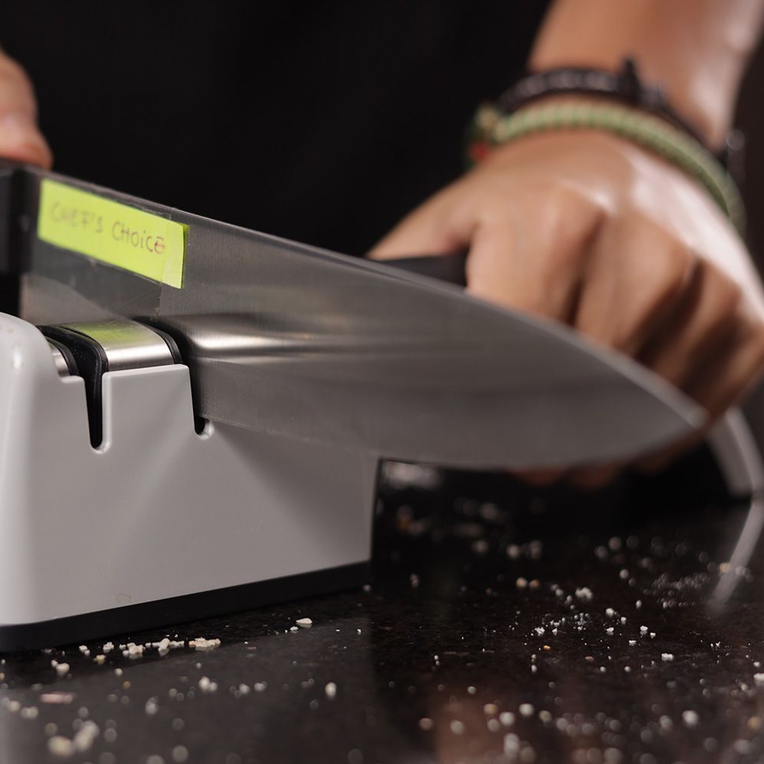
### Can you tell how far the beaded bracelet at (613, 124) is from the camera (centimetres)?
58.9 centimetres

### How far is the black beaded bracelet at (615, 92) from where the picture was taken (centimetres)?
59.5 centimetres

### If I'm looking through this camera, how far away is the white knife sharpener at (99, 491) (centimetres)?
44.7 centimetres

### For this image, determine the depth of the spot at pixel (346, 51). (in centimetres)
79.1 centimetres

